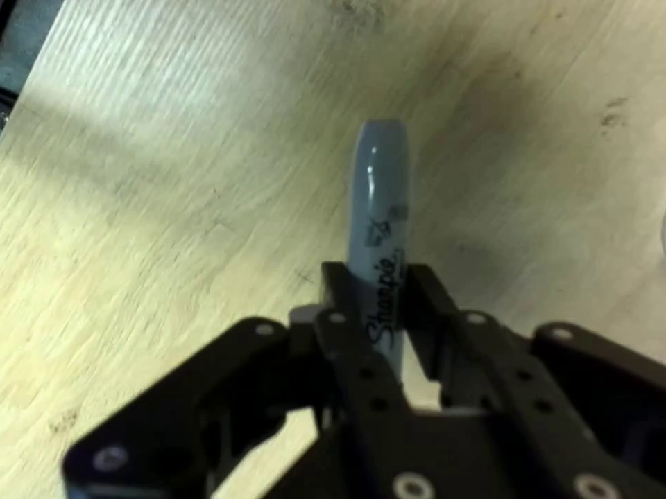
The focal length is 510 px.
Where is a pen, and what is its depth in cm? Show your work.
Location: (380, 183)
Edge pixels: (347, 247), (405, 249)
Apparent size = sqrt((405 - 347)^2 + (249 - 247)^2) = 58 px
True size: about 1.8 cm
Distance = focal length * true size / apparent size = 510 * 1.8 / 58 = 15.8 cm
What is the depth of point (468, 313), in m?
0.130
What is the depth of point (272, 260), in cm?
32.5
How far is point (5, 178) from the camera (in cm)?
30.1
